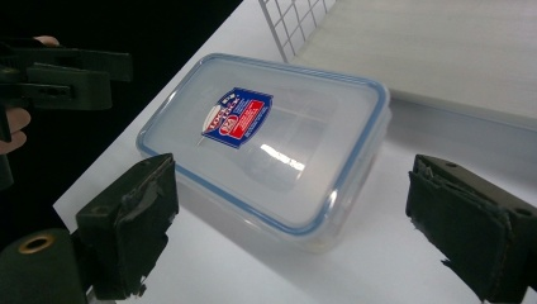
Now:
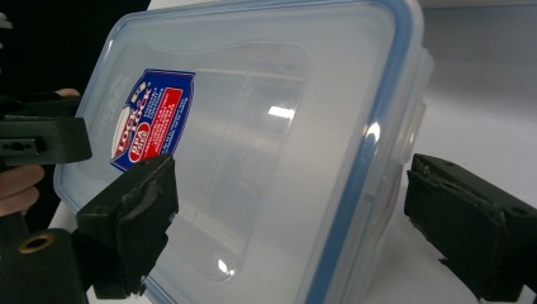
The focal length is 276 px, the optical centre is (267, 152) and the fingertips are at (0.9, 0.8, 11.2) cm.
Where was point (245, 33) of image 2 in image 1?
[305, 84]
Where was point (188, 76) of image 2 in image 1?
[268, 96]
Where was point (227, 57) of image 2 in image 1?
[293, 93]
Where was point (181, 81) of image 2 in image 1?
[263, 98]
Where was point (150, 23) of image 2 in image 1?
[235, 62]
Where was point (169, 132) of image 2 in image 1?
[253, 122]
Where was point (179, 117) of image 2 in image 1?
[261, 115]
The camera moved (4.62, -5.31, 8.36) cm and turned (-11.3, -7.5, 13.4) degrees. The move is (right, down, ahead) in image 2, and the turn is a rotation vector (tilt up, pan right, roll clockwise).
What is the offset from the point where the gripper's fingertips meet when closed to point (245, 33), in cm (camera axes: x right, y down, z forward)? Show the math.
Same point in image 1: (305, 84)
Lens distortion: small
With the camera's turn undone = (305, 84) rotated by (11.3, 7.5, -13.4) degrees = (321, 8)
Shift in x = 321 - 245 = 76 px
Pixels from centre = 321 - 267 = 54 px
Depth = (focal length * move right - pixels from centre * move ahead) / shift = (276 * 4.62 - 54 * 8.36) / 76 = (1275.12 - 451.44) / 76 = 823.68 / 76 = 10.8 cm
Right of the camera = (x - centre x) * depth / focal length = (245 - 267) * 10.8 / 276 = -0.9 cm
Down from the camera = (y - centre y) * depth / focal length = (33 - 152) * 10.8 / 276 = -4.7 cm
Offset = (right, down, depth) - fingertips = (-0.9, -4.7, 10.8) - (0.9, 0.8, 11.2) = (-1.8, -5.5, -0.4) cm
Would closing now pinch that exact spot? no
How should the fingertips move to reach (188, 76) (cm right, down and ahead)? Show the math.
Same point in image 1: (268, 96)
Lens distortion: small
With the camera's turn undone = (268, 96) rotated by (11.3, 7.5, -13.4) degrees = (285, 33)
Shift in x = 285 - 188 = 97 px
Pixels from centre = 285 - 267 = 18 px
Depth = (focal length * move right - pixels from centre * move ahead) / shift = (276 * 4.62 - 18 * 8.36) / 97 = (1275.12 - 150.48) / 97 = 1124.64 / 97 = 11.6 cm
Right of the camera = (x - centre x) * depth / focal length = (188 - 267) * 11.6 / 276 = -3.3 cm
Down from the camera = (y - centre y) * depth / focal length = (76 - 152) * 11.6 / 276 = -3.2 cm
Offset = (right, down, depth) - fingertips = (-3.3, -3.2, 11.6) - (0.9, 0.8, 11.2) = (-4.2, -4.0, 0.4) cm
Would closing now pinch that exact spot? no
